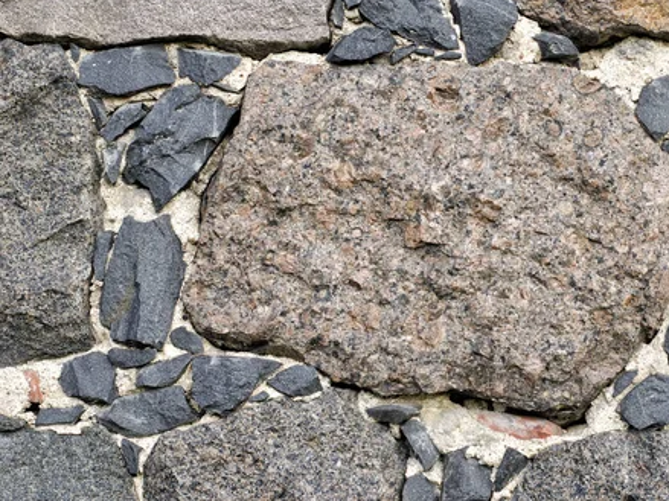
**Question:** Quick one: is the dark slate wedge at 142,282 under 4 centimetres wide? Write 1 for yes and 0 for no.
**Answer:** 0

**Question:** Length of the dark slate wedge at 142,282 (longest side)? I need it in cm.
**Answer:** 10 centimetres

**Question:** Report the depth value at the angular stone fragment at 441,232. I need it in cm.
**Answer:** 136 centimetres

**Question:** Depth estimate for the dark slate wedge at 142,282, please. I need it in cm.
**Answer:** 137 centimetres

